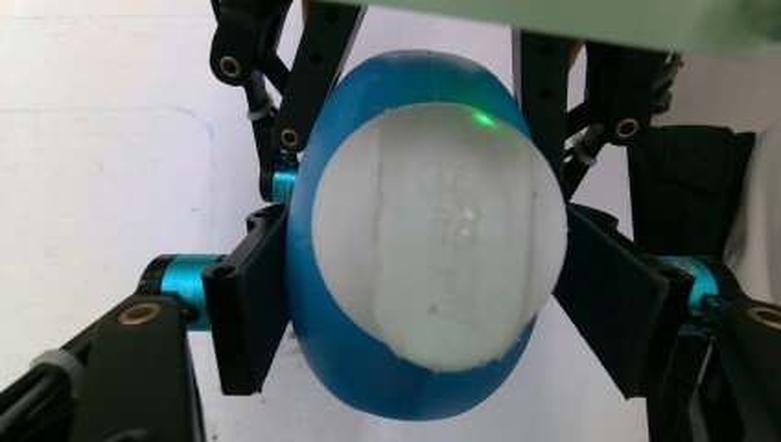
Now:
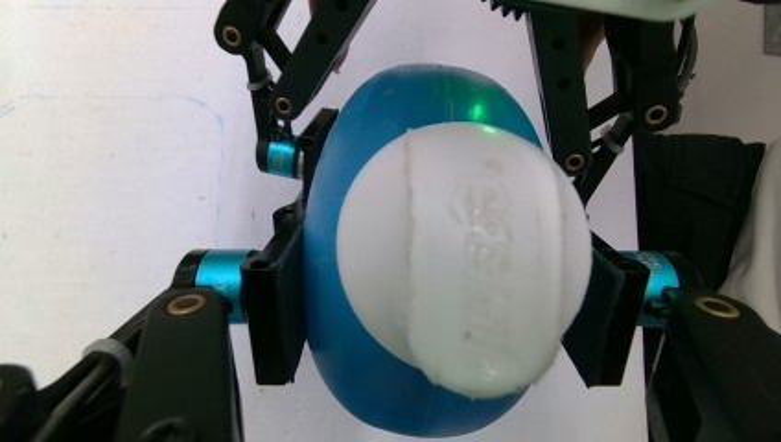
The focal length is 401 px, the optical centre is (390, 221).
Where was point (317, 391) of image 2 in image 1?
[319, 400]
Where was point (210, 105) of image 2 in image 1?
[199, 114]
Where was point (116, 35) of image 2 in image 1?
[100, 46]
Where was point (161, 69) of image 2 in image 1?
[147, 78]
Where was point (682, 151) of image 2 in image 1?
[674, 143]
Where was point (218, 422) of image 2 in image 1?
on the gripper
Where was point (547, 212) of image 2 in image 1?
moved
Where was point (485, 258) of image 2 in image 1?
moved
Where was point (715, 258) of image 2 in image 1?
[709, 249]
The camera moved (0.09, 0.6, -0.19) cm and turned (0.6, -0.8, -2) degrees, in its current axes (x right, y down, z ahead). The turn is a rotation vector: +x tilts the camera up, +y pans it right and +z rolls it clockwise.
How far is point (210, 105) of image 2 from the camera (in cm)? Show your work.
Same point in image 1: (199, 114)
Lens distortion: small
Corrected for the turn = (199, 114) rotated by (-0.6, 0.8, 2) degrees = (210, 113)
Shift in y = 113 - 105 = 8 px, too small to triangulate
Estimated depth ≈ 29.6 cm
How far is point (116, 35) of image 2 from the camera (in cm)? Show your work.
Same point in image 1: (100, 46)
Lens distortion: small
Corrected for the turn = (100, 46) rotated by (-0.6, 0.8, 2) degrees = (116, 43)
Shift in y = 43 - 35 = 8 px, too small to triangulate
Estimated depth ≈ 30.3 cm
